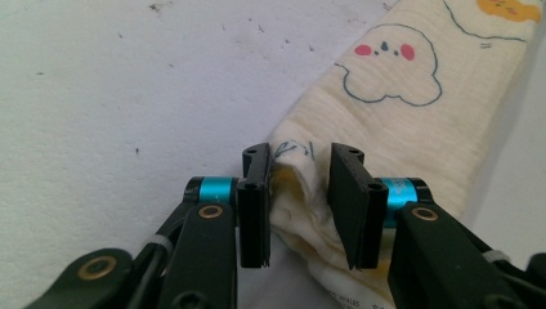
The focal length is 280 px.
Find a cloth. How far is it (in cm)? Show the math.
Pixel: (404, 99)
Endpoints: (328, 70), (474, 177)
Apparent size = √((474 − 328)² + (177 − 70)²) = 181 px
Real size ≈ 7.7 cm
Distance = focal length × real size ÷ apparent size = 280 × 7.7 ÷ 181 = 11.9 cm
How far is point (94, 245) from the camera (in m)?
0.095
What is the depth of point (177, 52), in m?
0.140
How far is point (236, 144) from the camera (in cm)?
12.1
